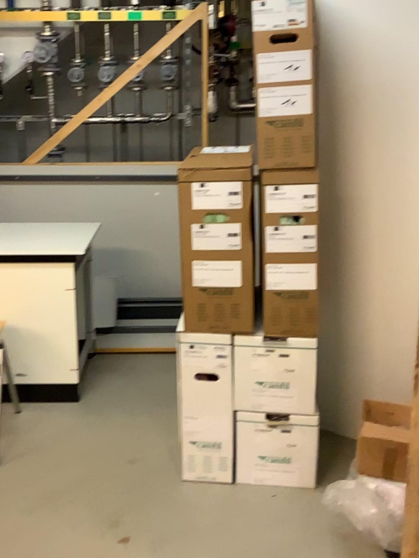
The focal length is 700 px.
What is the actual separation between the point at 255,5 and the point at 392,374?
153 cm

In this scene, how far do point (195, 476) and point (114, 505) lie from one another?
13.0 inches

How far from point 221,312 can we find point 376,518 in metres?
0.85

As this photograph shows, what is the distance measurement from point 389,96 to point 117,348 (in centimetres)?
222

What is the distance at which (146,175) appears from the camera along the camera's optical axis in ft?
13.9

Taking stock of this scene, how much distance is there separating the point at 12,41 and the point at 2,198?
1189mm

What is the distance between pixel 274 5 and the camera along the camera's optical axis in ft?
7.39

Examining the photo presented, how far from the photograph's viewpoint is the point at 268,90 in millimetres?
2324

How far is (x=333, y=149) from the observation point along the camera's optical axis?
8.81 ft

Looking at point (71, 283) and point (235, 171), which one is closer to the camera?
point (235, 171)

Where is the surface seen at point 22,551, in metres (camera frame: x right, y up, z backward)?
(-0.63, -0.91, -2.39)

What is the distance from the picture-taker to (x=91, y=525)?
253 centimetres

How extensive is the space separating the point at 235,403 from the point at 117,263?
6.36 feet

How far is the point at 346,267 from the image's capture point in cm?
283

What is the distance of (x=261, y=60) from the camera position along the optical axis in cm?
228

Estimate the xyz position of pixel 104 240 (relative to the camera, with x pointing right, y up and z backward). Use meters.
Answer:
(-0.66, 0.24, -4.34)

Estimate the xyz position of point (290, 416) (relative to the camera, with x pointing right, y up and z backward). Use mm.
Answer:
(301, -511, -2667)

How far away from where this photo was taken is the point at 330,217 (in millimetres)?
2792

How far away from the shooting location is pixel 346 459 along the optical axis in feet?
9.67
